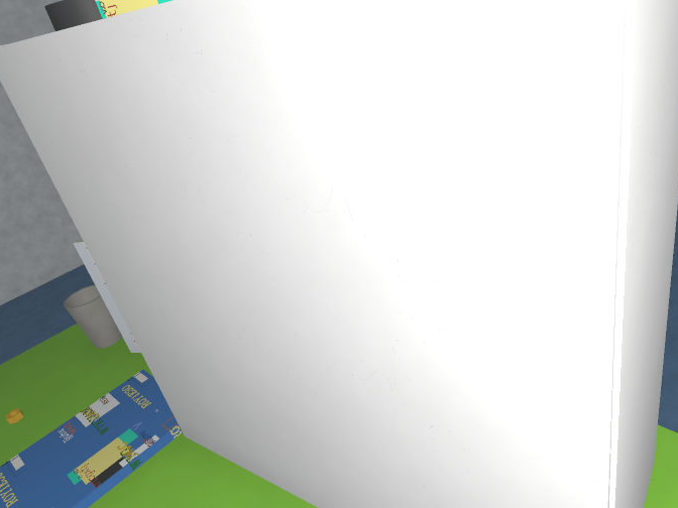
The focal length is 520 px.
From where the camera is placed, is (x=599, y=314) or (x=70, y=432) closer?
(x=599, y=314)

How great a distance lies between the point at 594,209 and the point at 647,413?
251 millimetres

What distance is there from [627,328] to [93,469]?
2.078 ft

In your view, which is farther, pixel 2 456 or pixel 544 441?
pixel 2 456

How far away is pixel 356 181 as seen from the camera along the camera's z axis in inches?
11.15

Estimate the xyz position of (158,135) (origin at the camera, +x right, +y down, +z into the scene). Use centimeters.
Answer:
(-12.6, -8.3, 36.9)

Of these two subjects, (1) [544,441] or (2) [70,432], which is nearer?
(1) [544,441]

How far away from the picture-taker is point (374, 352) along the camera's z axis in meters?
0.35

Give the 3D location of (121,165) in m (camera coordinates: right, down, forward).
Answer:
(-0.173, -0.070, 0.421)

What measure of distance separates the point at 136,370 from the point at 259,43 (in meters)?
0.69

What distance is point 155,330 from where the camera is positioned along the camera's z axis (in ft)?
1.82

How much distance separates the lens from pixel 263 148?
0.31 metres

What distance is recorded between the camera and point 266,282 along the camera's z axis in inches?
15.15

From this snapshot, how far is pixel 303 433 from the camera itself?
0.48m

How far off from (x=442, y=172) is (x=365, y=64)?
0.203 ft

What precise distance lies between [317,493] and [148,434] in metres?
0.27

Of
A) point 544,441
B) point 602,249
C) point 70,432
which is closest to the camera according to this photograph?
point 602,249

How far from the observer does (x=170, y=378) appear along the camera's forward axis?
0.60m

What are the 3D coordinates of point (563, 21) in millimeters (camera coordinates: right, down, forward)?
(80, -83, 186)

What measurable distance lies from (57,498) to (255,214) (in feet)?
1.62

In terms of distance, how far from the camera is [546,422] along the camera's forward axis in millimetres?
292

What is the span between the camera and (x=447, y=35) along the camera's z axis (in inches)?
8.40

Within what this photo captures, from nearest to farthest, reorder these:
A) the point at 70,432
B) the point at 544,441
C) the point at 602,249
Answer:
the point at 602,249 < the point at 544,441 < the point at 70,432
